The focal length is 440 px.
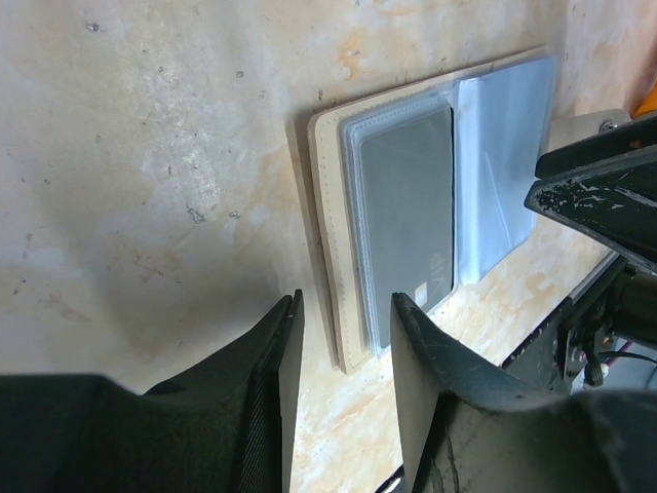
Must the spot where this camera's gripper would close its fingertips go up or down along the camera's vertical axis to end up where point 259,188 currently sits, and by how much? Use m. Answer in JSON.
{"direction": "up", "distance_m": 0.037}

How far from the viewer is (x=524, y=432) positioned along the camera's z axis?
4.3 cm

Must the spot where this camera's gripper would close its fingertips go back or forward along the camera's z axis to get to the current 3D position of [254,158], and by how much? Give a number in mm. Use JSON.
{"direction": "back", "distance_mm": 18}

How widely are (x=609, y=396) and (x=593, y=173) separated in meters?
0.180

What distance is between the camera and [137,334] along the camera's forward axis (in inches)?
4.84

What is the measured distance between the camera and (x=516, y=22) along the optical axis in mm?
197

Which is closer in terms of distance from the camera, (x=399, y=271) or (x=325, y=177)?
(x=325, y=177)

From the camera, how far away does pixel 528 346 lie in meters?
0.309

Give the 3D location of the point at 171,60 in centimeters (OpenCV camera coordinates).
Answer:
(-3.8, -4.6, 10.9)

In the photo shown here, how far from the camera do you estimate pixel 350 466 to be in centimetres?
20.8

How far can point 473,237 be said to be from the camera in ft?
0.679

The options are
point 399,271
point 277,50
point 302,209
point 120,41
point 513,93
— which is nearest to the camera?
point 120,41

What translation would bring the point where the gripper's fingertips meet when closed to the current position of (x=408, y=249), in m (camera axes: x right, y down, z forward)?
(0.026, -0.018, 0.026)

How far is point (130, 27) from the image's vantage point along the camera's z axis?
10.2 centimetres

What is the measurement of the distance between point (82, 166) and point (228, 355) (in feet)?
0.182

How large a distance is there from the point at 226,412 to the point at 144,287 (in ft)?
0.249

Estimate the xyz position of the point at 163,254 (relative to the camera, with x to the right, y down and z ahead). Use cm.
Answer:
(-4.4, 0.2, 12.1)

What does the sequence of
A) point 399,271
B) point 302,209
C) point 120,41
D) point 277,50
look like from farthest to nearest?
point 399,271
point 302,209
point 277,50
point 120,41

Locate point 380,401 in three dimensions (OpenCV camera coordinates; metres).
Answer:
(0.025, 0.073, 0.209)

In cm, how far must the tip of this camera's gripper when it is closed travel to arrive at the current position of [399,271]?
3.6

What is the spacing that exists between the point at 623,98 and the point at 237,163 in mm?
304

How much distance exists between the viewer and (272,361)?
9.1 cm

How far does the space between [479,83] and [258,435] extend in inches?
6.41

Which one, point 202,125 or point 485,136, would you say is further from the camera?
point 485,136

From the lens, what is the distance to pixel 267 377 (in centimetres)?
8.3

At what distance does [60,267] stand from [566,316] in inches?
13.60

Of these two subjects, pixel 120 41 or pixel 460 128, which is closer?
pixel 120 41
